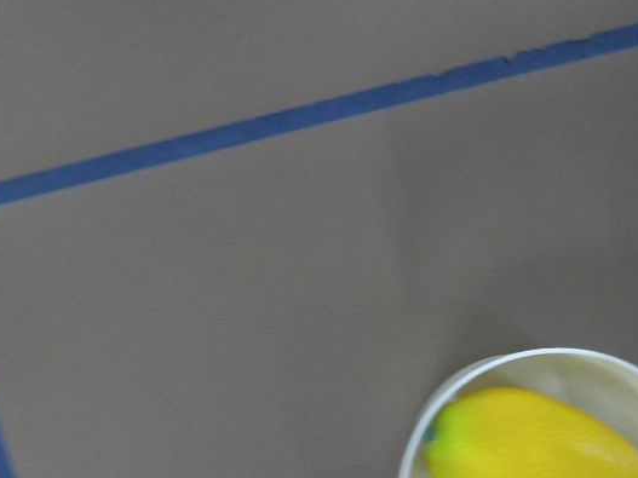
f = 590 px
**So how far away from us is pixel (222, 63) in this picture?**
28.0 centimeters

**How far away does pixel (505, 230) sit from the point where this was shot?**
26.8 centimeters

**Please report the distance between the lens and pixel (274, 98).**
27.8 centimeters

